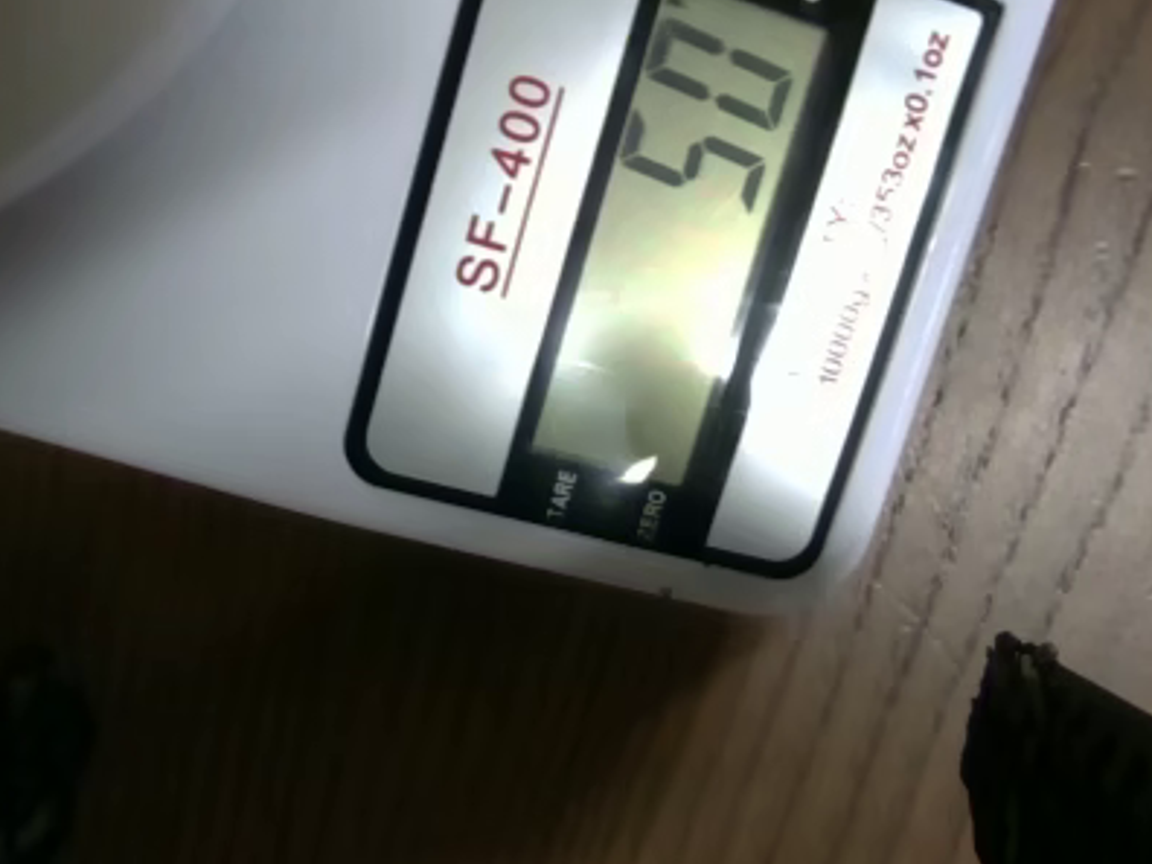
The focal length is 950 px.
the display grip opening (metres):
0.018
